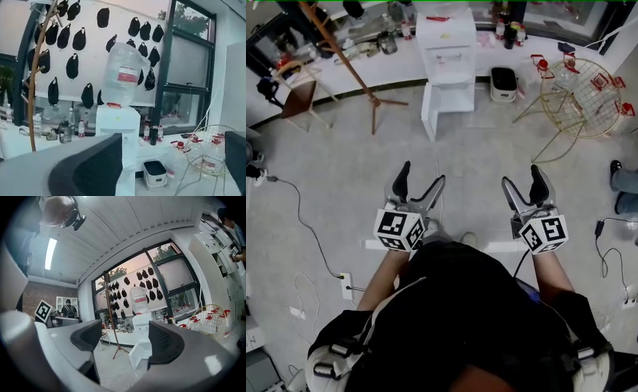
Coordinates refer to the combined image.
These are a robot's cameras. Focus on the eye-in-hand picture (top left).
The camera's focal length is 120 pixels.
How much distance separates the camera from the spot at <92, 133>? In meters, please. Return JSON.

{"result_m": 1.52}

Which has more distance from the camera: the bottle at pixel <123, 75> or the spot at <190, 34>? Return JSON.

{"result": "spot at <190, 34>"}

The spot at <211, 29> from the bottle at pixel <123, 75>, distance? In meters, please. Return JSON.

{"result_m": 1.98}

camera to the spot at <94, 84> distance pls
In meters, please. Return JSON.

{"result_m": 1.50}

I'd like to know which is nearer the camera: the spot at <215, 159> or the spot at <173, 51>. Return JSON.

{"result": "spot at <215, 159>"}

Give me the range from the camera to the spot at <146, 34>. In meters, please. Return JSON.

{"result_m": 1.46}

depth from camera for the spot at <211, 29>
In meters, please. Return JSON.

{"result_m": 1.55}

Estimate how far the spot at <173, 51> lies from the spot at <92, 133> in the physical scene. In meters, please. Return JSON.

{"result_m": 1.49}

